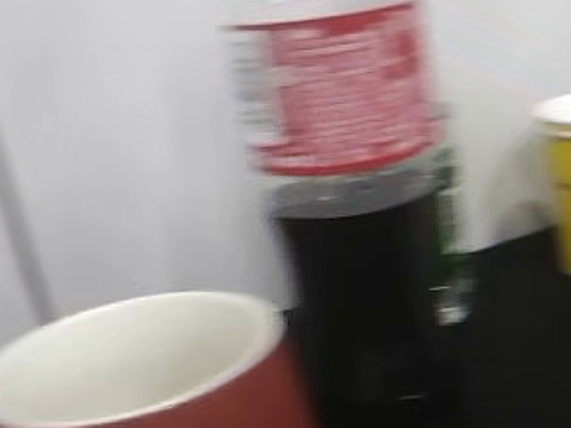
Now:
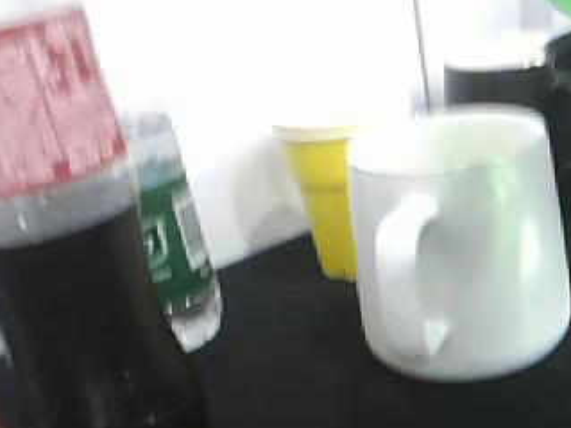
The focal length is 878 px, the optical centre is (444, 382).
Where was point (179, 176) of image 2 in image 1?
[457, 163]
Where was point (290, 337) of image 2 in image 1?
[535, 330]
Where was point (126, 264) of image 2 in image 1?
[416, 245]
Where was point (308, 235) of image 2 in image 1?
[555, 230]
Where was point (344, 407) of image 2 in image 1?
out of view
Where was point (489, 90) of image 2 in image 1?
out of view
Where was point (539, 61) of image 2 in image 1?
out of view
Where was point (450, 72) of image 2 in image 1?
out of view
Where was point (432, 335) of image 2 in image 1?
out of view
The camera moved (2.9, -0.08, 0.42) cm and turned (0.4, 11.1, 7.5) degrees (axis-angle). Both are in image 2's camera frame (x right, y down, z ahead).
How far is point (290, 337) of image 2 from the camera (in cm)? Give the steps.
Match in image 1: (535, 330)
Lens distortion: small
With the camera's turn undone = (535, 330) rotated by (-0.4, -11.1, -7.5) degrees = (358, 336)
Disparity in x = 358 - 290 = 68 px
Pixels from centre = 358 - 444 = -86 px
Depth = (focal length · move right - pixels from centre · move ahead) / disparity = (878 · 2.9 - (-86) · 0.42) / 68 = (2546.2 - (-36.12)) / 68 = 2582.32 / 68 = 38.0 cm
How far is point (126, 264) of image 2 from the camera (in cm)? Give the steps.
Match in image 1: (416, 245)
Lens distortion: small
With the camera's turn undone = (416, 245) rotated by (-0.4, -11.1, -7.5) degrees = (225, 264)
Disparity in x = 225 - 126 = 99 px
Pixels from centre = 225 - 444 = -219 px
Depth = (focal length · move right - pixels from centre · move ahead) / disparity = (878 · 2.9 - (-219) · 0.42) / 99 = (2546.2 - (-91.98)) / 99 = 2638.18 / 99 = 26.6 cm
